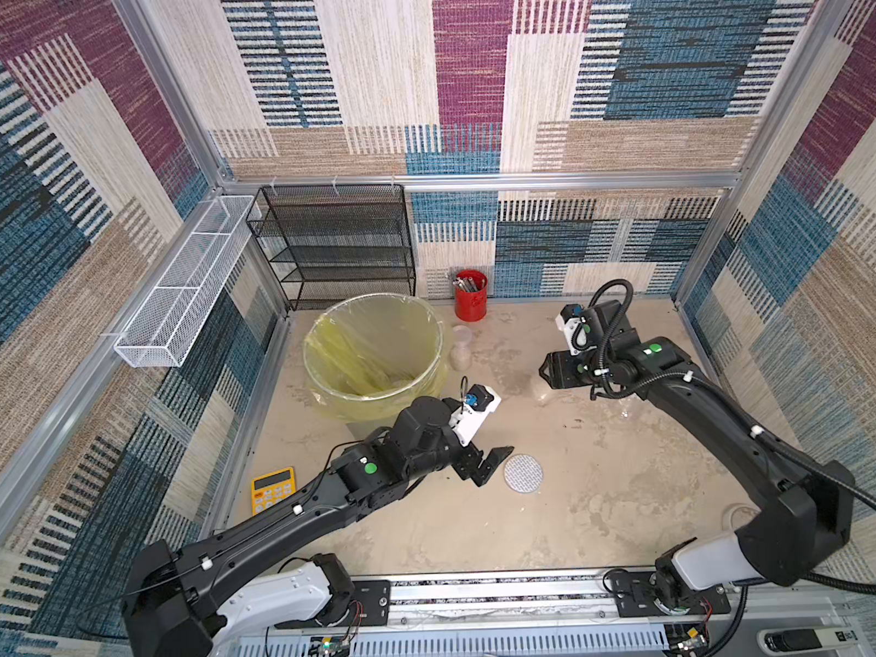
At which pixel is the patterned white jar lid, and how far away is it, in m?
(523, 473), 0.893 m
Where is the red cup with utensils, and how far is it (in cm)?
(470, 286), 105.8 cm
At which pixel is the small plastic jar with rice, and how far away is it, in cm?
(461, 354), 104.1 cm
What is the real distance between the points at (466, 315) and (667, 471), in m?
0.63
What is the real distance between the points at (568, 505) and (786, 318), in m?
0.60
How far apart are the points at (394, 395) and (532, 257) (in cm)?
64.1
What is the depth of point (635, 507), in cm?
86.0
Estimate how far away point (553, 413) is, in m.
1.00
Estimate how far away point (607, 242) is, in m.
1.13
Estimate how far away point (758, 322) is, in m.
0.95
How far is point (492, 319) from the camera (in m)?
1.20
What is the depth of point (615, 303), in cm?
62.5
